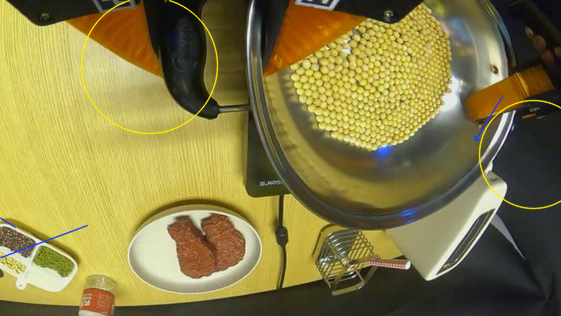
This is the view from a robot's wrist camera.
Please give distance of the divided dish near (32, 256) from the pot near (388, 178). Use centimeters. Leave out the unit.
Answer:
51.5
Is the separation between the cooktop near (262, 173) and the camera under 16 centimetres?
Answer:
No
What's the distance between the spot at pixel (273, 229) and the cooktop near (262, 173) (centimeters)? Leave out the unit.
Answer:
17.0
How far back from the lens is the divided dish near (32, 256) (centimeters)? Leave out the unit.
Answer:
25.1
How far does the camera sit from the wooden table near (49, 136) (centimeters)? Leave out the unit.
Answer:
21.9
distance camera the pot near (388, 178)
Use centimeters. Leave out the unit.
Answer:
23.9
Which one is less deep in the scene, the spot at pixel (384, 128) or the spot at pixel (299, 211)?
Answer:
spot at pixel (384, 128)
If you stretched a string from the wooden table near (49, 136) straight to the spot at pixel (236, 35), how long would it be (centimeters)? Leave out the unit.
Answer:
25.1
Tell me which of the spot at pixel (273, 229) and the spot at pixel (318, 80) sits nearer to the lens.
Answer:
spot at pixel (318, 80)
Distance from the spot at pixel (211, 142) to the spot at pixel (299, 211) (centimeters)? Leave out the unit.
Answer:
19.6
